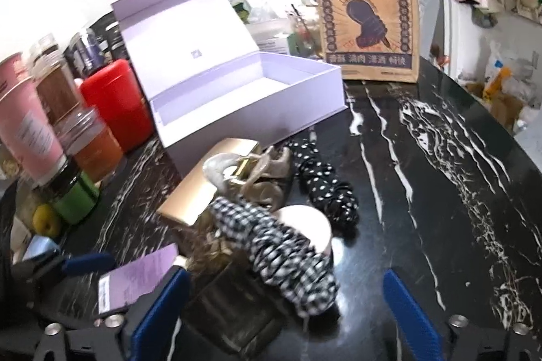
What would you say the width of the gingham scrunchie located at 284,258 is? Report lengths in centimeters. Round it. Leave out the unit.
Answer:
3
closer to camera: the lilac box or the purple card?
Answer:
purple card
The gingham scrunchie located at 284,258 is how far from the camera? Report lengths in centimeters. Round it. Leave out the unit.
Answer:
12
